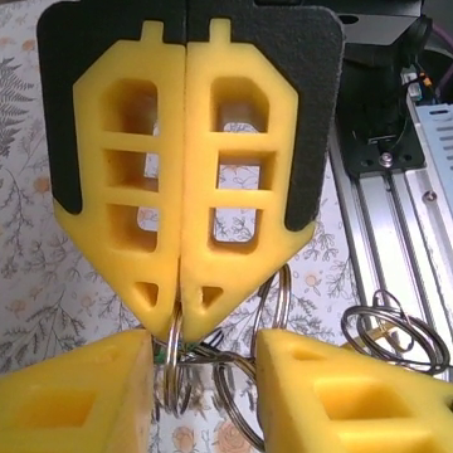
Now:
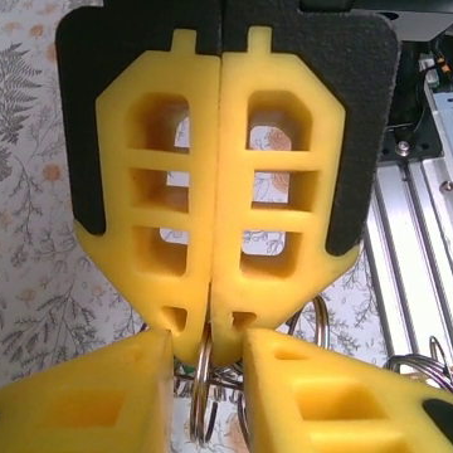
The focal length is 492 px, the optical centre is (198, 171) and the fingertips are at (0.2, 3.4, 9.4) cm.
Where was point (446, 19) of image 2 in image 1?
[401, 22]
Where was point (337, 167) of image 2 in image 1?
[293, 148]
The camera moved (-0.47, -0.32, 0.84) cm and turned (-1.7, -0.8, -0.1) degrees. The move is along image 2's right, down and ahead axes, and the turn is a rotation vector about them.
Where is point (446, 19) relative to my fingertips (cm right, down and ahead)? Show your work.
Same point in image 1: (401, 22)
Lens distortion: small
With the camera's turn undone = (401, 22) rotated by (1.7, 0.8, 0.1) degrees = (411, 5)
Disparity in x = 411 − 446 = -35 px
Pixels from centre = 411 − 198 = 213 px
Depth = (focal length × move right − pixels from centre × move ahead) ÷ disparity = (492 × (-0.47) − 213 × 0.84) ÷ (-35) = (-231.24 − 178.92) ÷ (-35) = -410.16 ÷ (-35) = 11.7 cm
Right of the camera = (x − centre x) × depth ÷ focal length = (446 − 198) × 11.7 ÷ 492 = 5.9 cm
Down from the camera = (y − centre y) × depth ÷ focal length = (19 − 171) × 11.7 ÷ 492 = -3.6 cm
From the fingertips = (right, down, depth) − fingertips = (5.9, -3.6, 11.7) − (0.2, 3.4, 9.4) = (5.7, -7.0, 2.3) cm
Between the fingers? no
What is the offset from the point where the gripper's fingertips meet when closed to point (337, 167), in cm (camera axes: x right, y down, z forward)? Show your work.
Same point in image 1: (293, 148)
Lens distortion: small
With the camera's turn undone = (293, 148) rotated by (1.7, 0.8, 0.1) degrees = (300, 133)
Disparity in x = 300 − 337 = -37 px
Pixels from centre = 300 − 198 = 102 px
Depth = (focal length × move right − pixels from centre × move ahead) ÷ disparity = (492 × (-0.47) − 102 × 0.84) ÷ (-37) = (-231.24 − 85.68) ÷ (-37) = -316.92 ÷ (-37) = 8.6 cm
Right of the camera = (x − centre x) × depth ÷ focal length = (337 − 198) × 8.6 ÷ 492 = 2.4 cm
Down from the camera = (y − centre y) × depth ÷ focal length = (167 − 171) × 8.6 ÷ 492 = -0.1 cm
From the fingertips = (right, down, depth) − fingertips = (2.4, -0.1, 8.6) − (0.2, 3.4, 9.4) = (2.2, -3.5, -0.8) cm
Between the fingers? no
